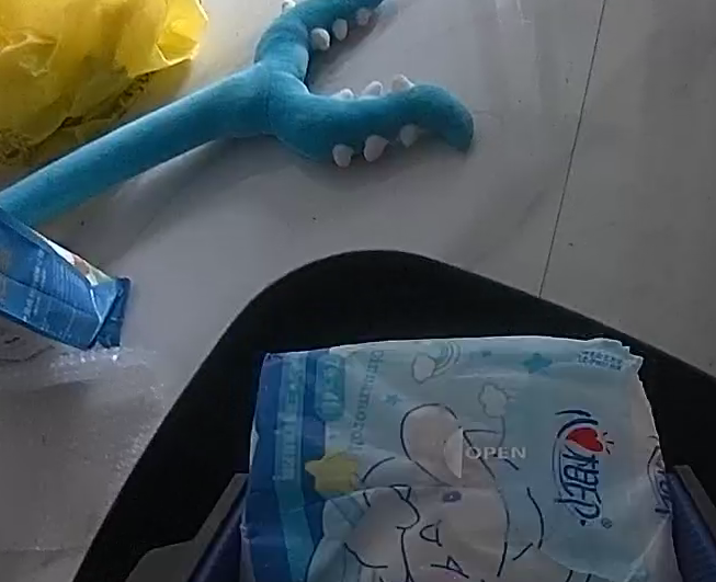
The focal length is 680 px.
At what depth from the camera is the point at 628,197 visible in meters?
0.514

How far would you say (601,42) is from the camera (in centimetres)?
59.4

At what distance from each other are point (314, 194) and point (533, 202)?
192mm

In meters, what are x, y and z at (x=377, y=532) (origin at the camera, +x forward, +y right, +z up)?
(0.098, 0.002, -0.037)

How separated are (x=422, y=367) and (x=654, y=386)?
9.4 centimetres

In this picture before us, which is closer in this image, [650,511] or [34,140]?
[650,511]

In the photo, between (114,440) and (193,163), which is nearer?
(114,440)

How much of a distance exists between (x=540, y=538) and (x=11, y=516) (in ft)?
1.906

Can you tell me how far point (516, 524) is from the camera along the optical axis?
95 millimetres

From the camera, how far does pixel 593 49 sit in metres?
0.592

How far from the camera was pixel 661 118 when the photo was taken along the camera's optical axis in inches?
21.22

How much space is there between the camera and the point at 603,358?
0.378 feet

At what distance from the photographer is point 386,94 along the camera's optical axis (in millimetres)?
572

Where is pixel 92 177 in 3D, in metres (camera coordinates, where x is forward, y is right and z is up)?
(0.615, -0.261, 0.109)

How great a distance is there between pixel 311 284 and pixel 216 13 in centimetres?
65.2

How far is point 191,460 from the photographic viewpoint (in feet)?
0.697

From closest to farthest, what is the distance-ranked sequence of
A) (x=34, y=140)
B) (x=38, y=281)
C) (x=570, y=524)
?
(x=570, y=524) → (x=38, y=281) → (x=34, y=140)
